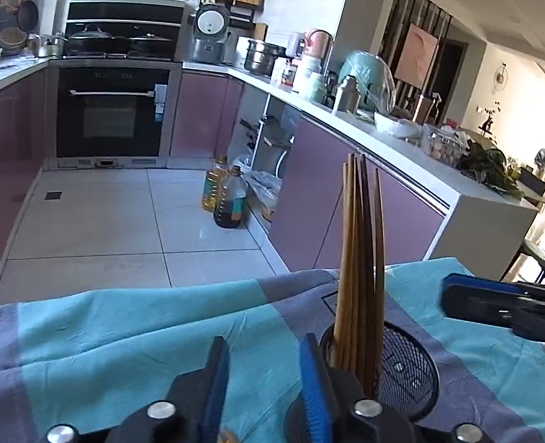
> dist the tablecloth at x=0, y=371 to the point at x=353, y=129 (centimetres)? Round it. Number only.
109
> how far away is the point at x=392, y=48 from the camera in this shot
I need it in centimetres. Round it. Number only.
307
